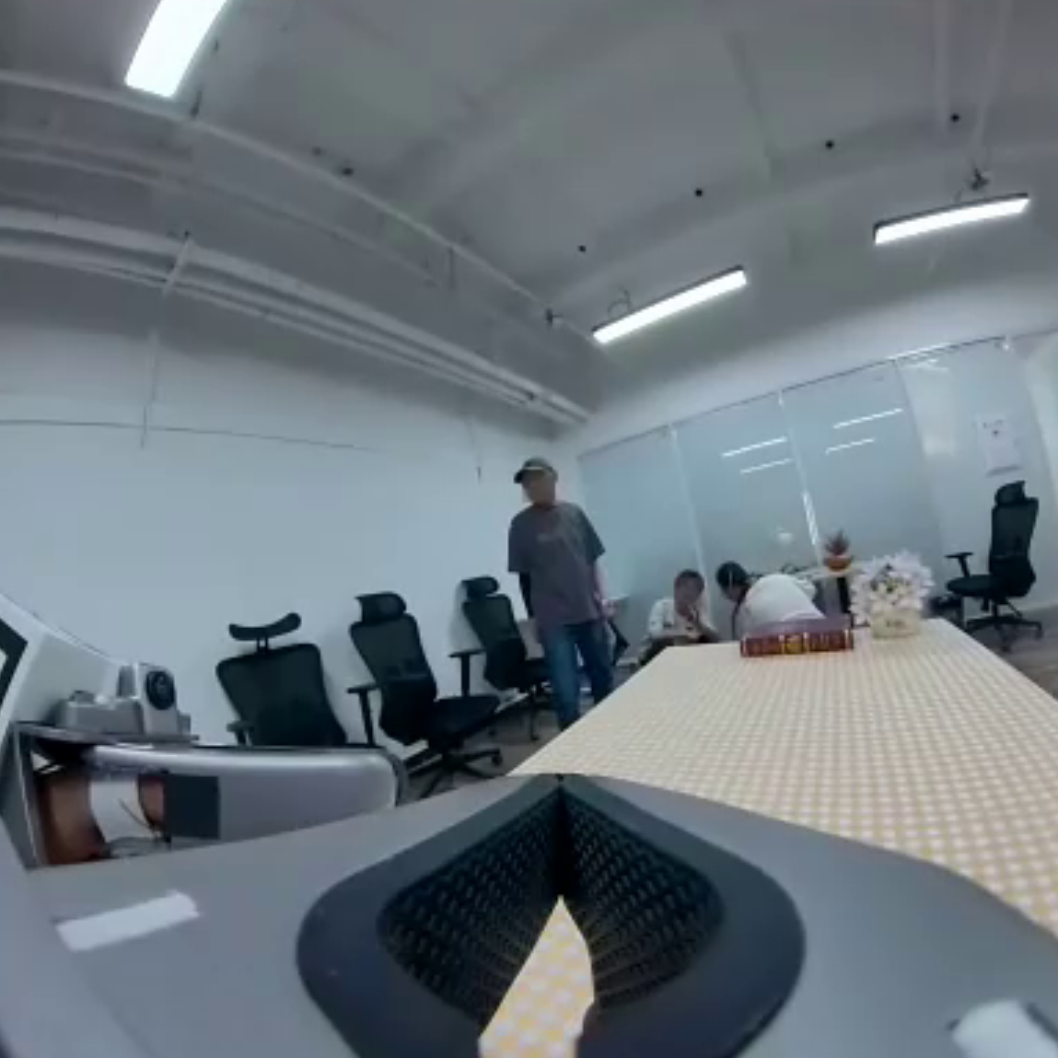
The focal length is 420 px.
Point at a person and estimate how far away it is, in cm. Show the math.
Pixel: (556, 573)
Edges: (525, 600), (596, 578)
Apparent size = sqrt((596 - 525)^2 + (600 - 578)^2) = 74 px
Real size: about 40.1 cm
Distance from the camera = focal length * real size / apparent size = 420 * 40.1 / 74 = 227.6 cm
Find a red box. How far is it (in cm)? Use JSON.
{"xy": [799, 642], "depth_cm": 91.2}
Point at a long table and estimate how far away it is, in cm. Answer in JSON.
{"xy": [924, 730], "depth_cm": 43.3}
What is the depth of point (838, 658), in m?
0.811
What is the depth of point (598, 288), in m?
3.286
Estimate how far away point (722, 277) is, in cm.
241.3
